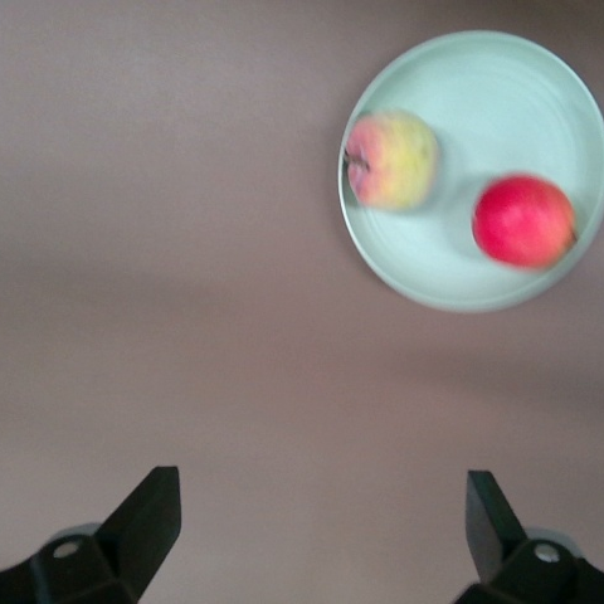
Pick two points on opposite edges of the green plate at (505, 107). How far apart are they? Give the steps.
Actual size: about 22.9 cm
Edge pixels: (475, 32), (475, 311)
Size in pixels = 311 - 32 = 279 px
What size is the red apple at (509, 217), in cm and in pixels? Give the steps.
Actual size: about 7.7 cm
Edge pixels: (475, 212), (573, 229)
Size in pixels = sqrt((573 - 475)^2 + (229 - 212)^2) = 99 px
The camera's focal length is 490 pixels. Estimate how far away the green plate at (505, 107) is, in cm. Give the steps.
Depth = focal length * actual size / size in pixels = 490 * 22.9 / 279 = 40.2 cm
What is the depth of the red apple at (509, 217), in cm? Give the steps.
Depth = focal length * actual size / size in pixels = 490 * 7.7 / 99 = 38.1 cm
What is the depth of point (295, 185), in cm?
44.9
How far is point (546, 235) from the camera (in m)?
0.375
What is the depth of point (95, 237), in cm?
47.8
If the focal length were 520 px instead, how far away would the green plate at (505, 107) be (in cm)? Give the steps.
Depth = focal length * actual size / size in pixels = 520 * 22.9 / 279 = 42.7 cm
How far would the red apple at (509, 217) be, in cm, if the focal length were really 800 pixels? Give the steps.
Depth = focal length * actual size / size in pixels = 800 * 7.7 / 99 = 62.2 cm
